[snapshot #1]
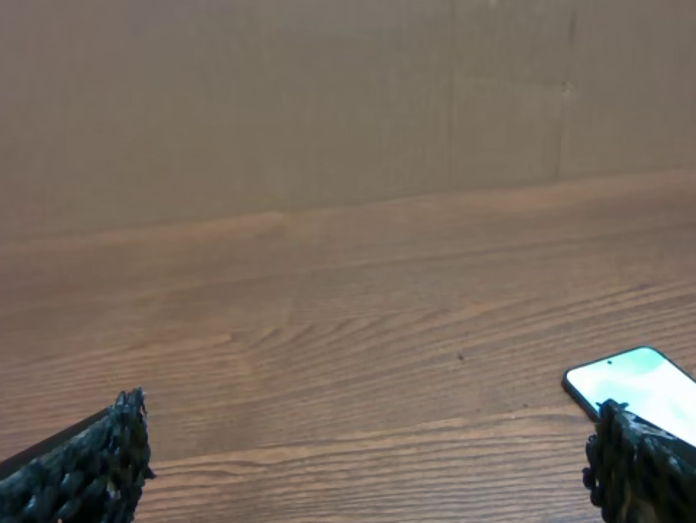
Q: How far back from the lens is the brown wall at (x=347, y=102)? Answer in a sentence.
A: The brown wall at (x=347, y=102) sits about 56 cm away.
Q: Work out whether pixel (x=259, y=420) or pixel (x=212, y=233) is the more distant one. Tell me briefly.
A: Probably pixel (x=212, y=233).
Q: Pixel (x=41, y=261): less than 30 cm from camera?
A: Nope
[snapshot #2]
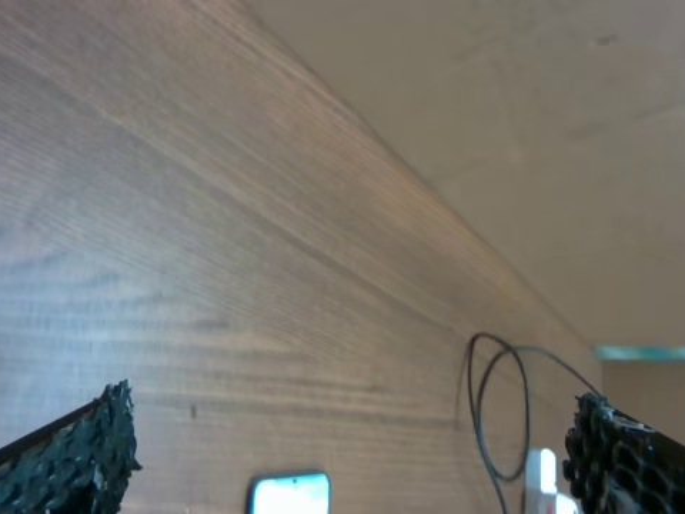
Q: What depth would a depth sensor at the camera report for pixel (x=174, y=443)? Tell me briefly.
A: Somewhere near 30 cm.
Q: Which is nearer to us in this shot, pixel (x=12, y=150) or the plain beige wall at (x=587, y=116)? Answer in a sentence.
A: Pixel (x=12, y=150) is closer to the camera.
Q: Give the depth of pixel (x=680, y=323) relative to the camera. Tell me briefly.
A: 80 cm, roughly.
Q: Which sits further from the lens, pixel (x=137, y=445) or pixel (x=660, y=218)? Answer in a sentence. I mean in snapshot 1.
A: I think pixel (x=660, y=218).
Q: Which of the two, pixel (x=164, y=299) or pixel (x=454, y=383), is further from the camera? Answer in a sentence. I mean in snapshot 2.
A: It's pixel (x=454, y=383).
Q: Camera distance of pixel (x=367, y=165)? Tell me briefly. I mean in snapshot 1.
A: 60 cm.
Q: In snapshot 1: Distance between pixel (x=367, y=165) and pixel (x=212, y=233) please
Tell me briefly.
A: Somewhere around 21 cm.
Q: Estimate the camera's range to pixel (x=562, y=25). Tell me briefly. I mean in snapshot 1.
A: Maybe 53 cm.
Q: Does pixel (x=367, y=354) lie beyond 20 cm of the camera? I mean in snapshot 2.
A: Yep
